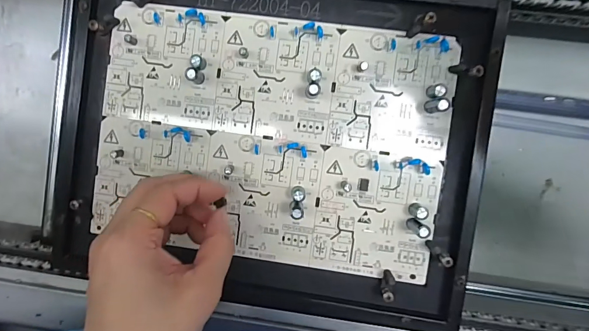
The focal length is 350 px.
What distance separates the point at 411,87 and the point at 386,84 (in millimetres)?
19

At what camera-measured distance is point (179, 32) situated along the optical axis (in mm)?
263

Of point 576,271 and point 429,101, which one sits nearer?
point 429,101

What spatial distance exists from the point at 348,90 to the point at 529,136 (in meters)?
0.23

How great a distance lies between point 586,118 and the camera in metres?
0.38

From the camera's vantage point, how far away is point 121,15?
0.854ft

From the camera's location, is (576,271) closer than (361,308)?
No

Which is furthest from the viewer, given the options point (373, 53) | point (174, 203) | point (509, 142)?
point (509, 142)

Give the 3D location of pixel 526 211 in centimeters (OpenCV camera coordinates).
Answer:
(24.1, 4.7, 39.6)

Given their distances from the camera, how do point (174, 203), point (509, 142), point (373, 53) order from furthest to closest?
point (509, 142)
point (373, 53)
point (174, 203)

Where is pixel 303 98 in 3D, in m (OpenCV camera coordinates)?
(0.006, -0.053, 0.271)

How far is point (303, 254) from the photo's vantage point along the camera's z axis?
286 mm

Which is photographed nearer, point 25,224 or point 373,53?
point 373,53

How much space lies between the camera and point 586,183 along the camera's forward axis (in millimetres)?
387

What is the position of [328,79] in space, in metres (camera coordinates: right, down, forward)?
(0.025, -0.067, 0.270)

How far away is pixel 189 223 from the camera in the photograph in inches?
9.66

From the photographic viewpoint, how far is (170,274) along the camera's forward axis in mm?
195

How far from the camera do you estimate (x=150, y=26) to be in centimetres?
26.2

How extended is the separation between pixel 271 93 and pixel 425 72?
0.12 meters

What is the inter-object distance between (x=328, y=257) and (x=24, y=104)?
372 millimetres

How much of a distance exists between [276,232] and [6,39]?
0.37 m

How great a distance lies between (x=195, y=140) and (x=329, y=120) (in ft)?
0.35

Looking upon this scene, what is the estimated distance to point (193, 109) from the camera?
0.27 meters
